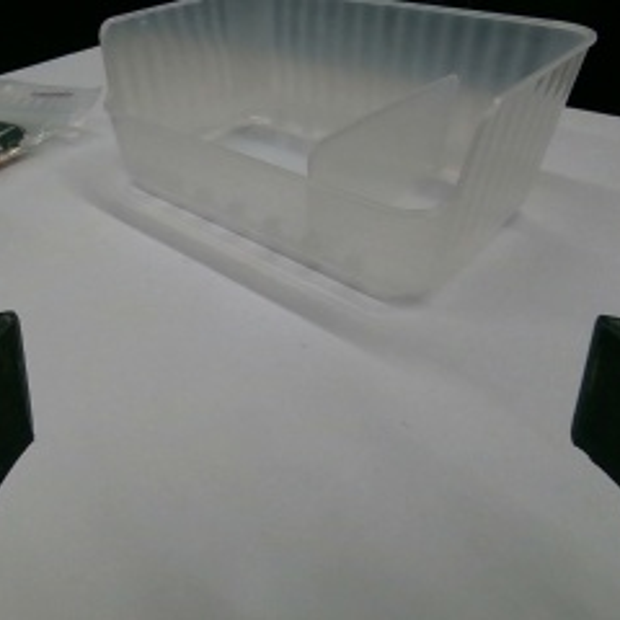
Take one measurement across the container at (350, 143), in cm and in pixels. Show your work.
Real span ≈ 23.3 cm
Edges: (110, 117), (538, 169)
Span in pixels = √((538 − 110)² + (169 − 117)²) = 431 px
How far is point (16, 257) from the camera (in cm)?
29.6
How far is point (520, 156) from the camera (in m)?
0.249
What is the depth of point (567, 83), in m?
0.248
